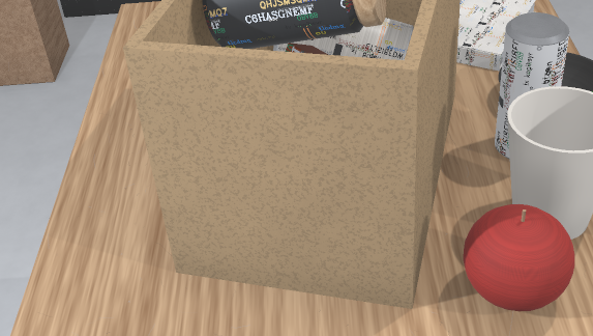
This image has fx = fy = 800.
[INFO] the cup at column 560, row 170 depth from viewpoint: 62 cm
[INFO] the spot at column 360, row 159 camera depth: 55 cm
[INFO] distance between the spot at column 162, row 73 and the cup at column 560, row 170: 31 cm
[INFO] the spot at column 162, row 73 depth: 55 cm
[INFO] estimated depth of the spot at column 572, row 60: 85 cm
